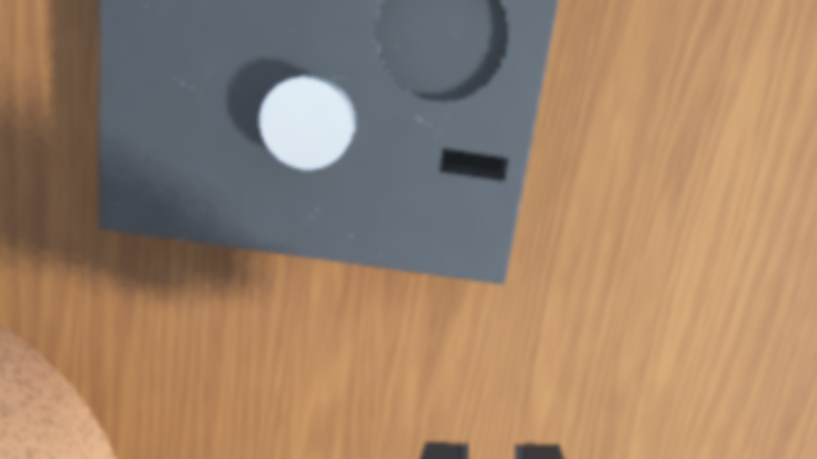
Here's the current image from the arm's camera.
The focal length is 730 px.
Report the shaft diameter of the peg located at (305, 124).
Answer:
2 centimetres
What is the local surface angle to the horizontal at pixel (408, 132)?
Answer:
0 degrees
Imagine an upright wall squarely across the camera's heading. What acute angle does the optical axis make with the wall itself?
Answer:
16 degrees
